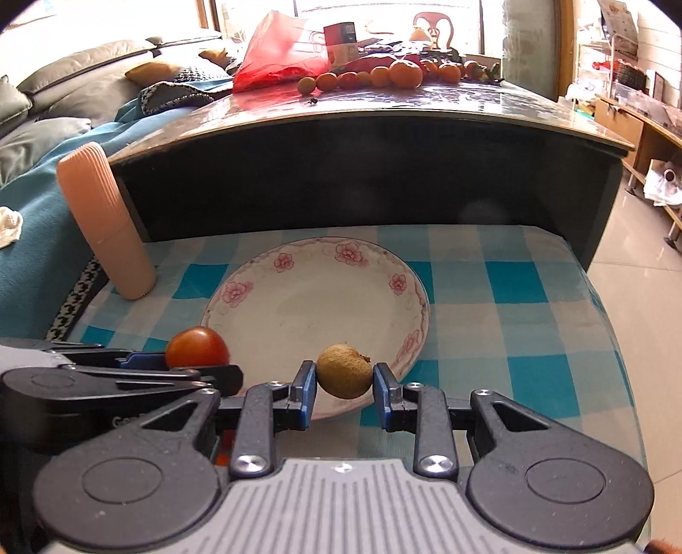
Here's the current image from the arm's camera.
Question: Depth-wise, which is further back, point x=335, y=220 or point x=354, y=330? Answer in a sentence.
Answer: Of point x=335, y=220 and point x=354, y=330, the one farther from the camera is point x=335, y=220.

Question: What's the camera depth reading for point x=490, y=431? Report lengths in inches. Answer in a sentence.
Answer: Measured from the camera, point x=490, y=431 is 2.6 in away.

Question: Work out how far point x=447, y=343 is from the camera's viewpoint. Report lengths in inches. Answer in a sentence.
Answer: Point x=447, y=343 has a depth from the camera of 9.7 in.

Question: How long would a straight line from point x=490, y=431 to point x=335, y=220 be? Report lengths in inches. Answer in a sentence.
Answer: The direct distance between point x=490, y=431 and point x=335, y=220 works out to 12.5 in.

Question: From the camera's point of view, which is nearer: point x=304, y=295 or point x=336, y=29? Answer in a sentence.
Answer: Between point x=304, y=295 and point x=336, y=29, the one that comes first in depth is point x=304, y=295.

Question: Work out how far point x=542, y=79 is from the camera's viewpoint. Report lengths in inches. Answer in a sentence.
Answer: The z-distance from the camera to point x=542, y=79 is 70.5 in.

